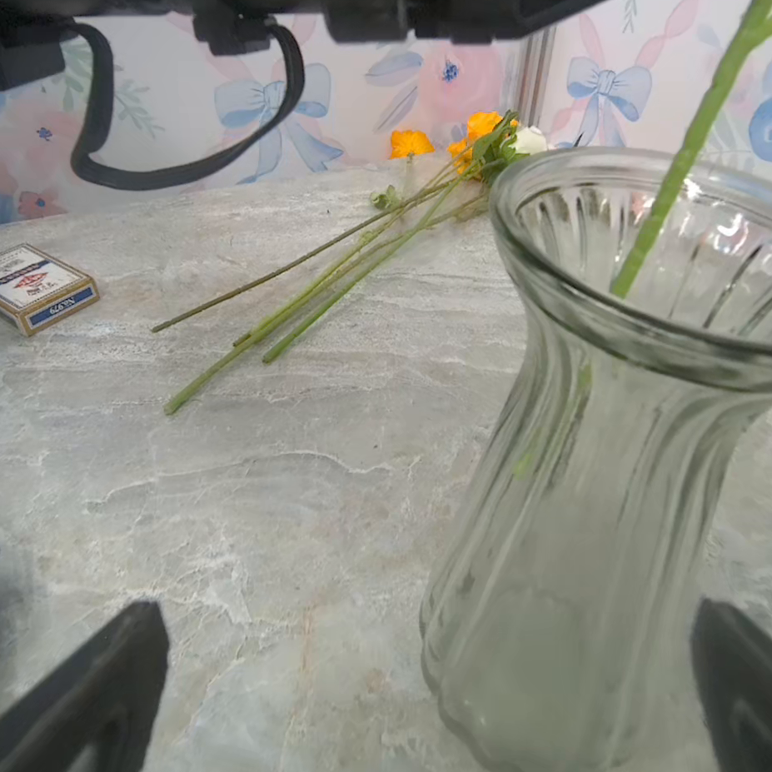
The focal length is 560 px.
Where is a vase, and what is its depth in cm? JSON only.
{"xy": [769, 305], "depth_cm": 15.2}
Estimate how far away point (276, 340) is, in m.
0.431
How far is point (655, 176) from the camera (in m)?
0.176
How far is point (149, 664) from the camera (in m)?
0.094
